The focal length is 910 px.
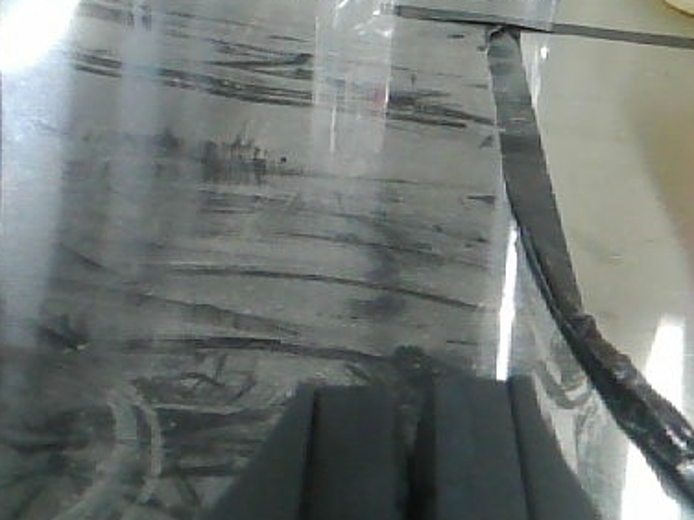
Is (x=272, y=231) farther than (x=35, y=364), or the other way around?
(x=272, y=231)

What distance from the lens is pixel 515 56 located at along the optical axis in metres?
0.407

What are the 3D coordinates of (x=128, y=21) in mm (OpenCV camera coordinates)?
(-94, -104, 397)

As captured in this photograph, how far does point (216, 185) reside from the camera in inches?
11.22

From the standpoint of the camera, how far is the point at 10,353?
0.213 meters

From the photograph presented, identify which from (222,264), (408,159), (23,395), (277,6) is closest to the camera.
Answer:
(23,395)

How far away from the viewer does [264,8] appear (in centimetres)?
43.0

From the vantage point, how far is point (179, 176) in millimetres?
287

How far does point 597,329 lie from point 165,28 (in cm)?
24.3

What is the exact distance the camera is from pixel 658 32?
45.3 centimetres

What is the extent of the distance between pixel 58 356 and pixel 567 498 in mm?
156

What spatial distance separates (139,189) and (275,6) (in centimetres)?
18.8

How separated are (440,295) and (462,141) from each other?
10.0 cm

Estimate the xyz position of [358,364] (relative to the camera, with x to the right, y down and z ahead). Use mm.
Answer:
(3, 25, 219)

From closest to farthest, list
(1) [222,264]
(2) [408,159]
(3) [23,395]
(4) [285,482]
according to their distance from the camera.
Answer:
1. (4) [285,482]
2. (3) [23,395]
3. (1) [222,264]
4. (2) [408,159]

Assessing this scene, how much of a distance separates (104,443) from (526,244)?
0.136 m

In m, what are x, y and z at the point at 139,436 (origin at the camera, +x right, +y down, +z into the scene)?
(-0.043, 0.037, 0.195)

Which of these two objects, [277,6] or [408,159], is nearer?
[408,159]

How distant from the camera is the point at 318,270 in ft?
0.822

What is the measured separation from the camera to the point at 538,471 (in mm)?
87

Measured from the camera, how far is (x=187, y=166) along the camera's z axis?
293 mm

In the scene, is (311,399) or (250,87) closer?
(311,399)

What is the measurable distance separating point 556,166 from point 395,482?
0.245m
